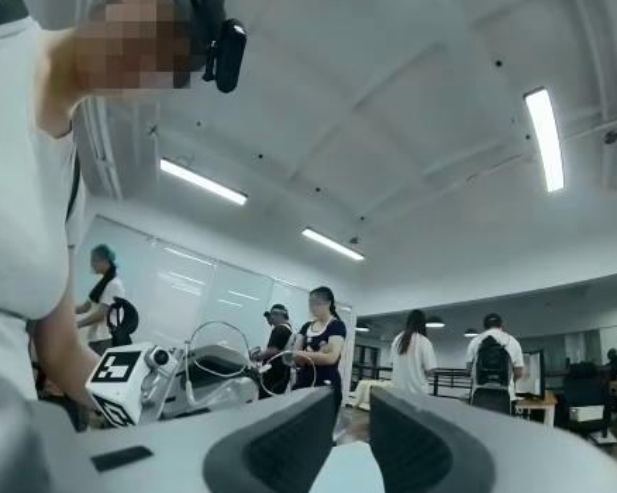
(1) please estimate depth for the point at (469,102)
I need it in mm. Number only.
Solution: 1815
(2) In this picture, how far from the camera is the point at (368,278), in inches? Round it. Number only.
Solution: 193
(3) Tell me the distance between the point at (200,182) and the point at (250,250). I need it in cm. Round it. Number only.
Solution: 173
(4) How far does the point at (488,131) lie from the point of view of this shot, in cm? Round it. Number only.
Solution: 198
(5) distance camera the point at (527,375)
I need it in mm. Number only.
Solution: 1063
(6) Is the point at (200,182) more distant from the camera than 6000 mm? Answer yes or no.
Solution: No
